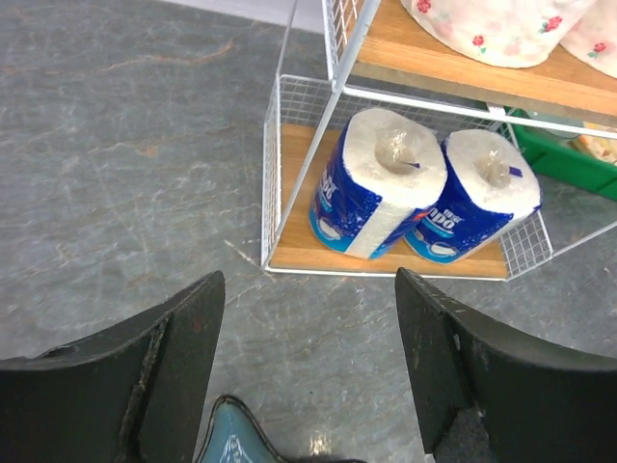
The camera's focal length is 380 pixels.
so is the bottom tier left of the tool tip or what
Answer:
yes
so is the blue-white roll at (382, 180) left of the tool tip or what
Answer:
no
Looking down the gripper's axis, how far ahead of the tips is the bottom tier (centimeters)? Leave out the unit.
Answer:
15.6
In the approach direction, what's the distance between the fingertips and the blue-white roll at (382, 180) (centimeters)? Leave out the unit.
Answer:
15.4
